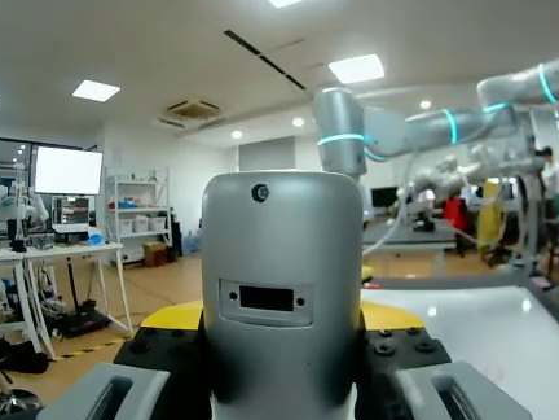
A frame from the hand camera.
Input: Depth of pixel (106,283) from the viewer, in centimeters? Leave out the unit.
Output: 304.8
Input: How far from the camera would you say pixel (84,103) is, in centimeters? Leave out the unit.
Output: 312.3
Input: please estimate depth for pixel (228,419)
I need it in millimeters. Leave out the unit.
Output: 76
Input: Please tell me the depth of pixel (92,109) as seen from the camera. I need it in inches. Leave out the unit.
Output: 133.9
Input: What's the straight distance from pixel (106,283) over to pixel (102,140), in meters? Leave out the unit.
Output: 2.601
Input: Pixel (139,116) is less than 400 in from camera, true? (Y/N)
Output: Y
